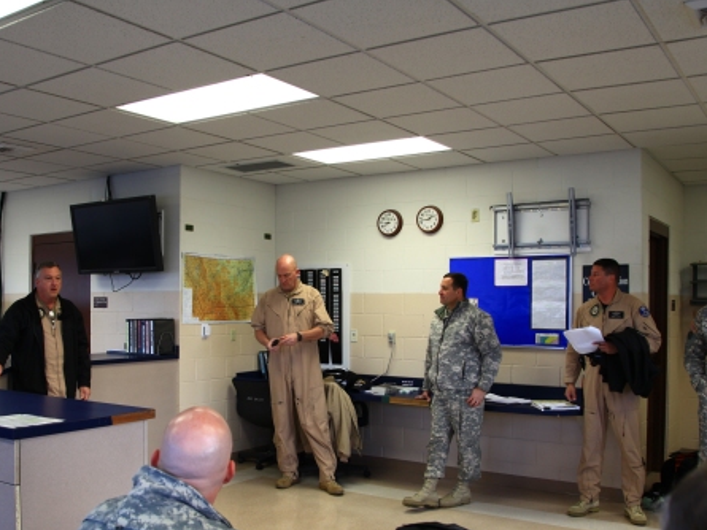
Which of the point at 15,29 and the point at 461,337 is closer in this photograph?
the point at 15,29

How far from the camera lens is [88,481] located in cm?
285

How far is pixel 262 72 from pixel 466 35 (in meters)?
1.03

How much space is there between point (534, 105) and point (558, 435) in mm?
2585

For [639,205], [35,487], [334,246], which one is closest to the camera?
[35,487]

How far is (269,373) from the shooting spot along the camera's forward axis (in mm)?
5895

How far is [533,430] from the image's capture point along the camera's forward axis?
5.80 metres

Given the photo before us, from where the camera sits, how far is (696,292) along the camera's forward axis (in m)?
7.05

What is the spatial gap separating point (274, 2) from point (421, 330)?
388cm

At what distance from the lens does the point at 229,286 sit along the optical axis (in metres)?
6.51

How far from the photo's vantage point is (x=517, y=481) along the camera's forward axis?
5863mm

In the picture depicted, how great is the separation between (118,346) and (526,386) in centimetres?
348

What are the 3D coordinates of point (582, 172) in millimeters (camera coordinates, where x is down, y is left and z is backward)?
(-685, -1695, -5775)

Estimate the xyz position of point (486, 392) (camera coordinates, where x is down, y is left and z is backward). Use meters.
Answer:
(0.92, -0.95, -5.43)

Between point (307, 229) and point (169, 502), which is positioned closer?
point (169, 502)

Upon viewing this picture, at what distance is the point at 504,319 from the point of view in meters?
5.98

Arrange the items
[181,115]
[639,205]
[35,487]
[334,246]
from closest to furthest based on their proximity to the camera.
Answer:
[35,487], [181,115], [639,205], [334,246]

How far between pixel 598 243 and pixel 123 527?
4824mm

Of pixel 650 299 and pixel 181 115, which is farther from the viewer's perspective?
pixel 650 299

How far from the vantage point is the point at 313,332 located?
18.4ft

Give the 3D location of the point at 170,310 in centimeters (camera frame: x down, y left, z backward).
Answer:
(37, 151, -608)

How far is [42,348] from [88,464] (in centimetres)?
183

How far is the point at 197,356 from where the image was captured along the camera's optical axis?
6151 millimetres
